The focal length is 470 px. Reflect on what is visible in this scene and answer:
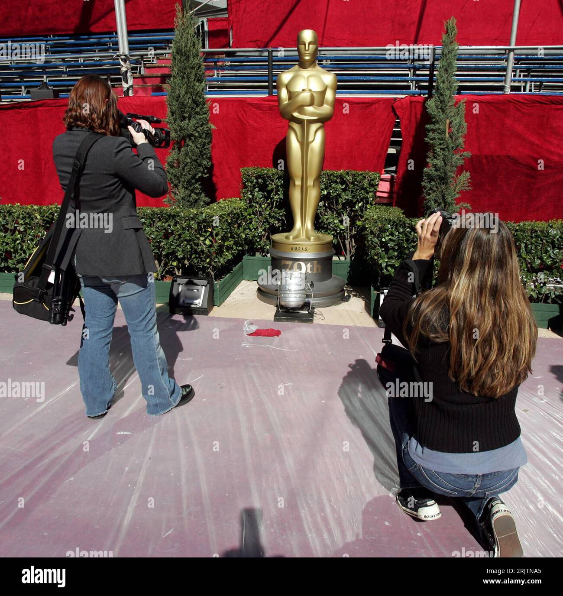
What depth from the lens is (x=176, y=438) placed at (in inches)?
116

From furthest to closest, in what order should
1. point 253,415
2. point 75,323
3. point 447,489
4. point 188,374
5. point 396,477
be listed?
point 75,323 → point 188,374 → point 253,415 → point 396,477 → point 447,489

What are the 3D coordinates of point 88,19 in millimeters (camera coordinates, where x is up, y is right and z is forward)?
(9077, -6280, 15258)

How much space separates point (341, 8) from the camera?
12.4 metres

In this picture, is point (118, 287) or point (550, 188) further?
point (550, 188)

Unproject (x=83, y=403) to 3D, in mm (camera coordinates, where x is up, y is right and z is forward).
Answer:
(-754, -1423, 3359)

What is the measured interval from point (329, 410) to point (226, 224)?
10.5 feet

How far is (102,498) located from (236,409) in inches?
42.4

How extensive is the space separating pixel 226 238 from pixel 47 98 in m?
5.08

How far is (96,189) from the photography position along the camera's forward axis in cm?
259

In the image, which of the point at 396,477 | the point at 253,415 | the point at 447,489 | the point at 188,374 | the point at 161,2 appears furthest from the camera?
the point at 161,2

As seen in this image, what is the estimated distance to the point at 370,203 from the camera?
262 inches

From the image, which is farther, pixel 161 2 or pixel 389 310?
pixel 161 2

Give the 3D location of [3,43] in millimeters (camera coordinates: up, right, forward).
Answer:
(8657, -9467, 15914)

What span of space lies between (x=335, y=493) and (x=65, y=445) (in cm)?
166

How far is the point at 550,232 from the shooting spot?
189 inches

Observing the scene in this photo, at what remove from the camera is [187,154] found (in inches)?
262

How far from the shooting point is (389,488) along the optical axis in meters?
2.54

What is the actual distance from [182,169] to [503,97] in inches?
182

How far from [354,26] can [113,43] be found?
7.73m

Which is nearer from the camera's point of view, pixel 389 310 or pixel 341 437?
pixel 389 310

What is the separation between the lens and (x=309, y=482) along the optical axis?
2578 millimetres

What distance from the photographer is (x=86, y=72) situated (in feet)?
43.8
